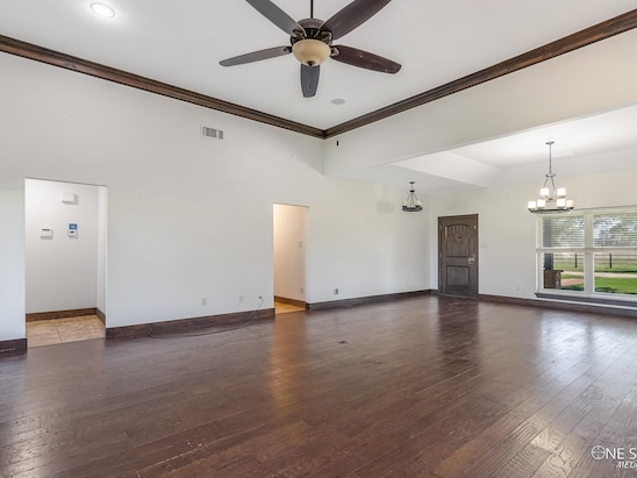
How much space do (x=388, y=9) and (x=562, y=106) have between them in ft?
7.45

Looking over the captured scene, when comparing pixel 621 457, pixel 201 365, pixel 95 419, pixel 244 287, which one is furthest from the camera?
pixel 244 287

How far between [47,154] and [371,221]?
619cm

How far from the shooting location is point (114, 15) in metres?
3.54

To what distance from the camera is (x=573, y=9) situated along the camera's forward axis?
3412 mm

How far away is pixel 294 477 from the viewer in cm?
189

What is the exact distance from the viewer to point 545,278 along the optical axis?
8027 mm

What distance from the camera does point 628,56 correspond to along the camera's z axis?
11.6ft

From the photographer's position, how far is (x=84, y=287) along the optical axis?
21.2 feet

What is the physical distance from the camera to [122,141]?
4848 mm

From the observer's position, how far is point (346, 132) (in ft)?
22.0

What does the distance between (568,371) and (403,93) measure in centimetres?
415

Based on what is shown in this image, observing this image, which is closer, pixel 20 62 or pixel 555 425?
pixel 555 425

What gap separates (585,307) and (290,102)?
7320 mm

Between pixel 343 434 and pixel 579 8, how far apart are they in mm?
4409

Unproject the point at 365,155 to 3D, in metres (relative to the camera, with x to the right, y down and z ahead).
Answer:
(0.85, -1.53, 6.31)

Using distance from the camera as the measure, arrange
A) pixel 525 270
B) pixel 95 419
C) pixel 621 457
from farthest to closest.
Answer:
pixel 525 270
pixel 95 419
pixel 621 457

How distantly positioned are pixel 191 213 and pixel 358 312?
12.2ft

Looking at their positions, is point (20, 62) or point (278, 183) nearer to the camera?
point (20, 62)

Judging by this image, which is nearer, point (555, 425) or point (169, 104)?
point (555, 425)

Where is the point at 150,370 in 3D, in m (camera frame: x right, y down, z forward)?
(-1.76, 1.37, 3.56)

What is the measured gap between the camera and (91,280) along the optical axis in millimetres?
6539

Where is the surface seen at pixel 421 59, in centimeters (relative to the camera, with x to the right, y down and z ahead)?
(128, -223, 431)
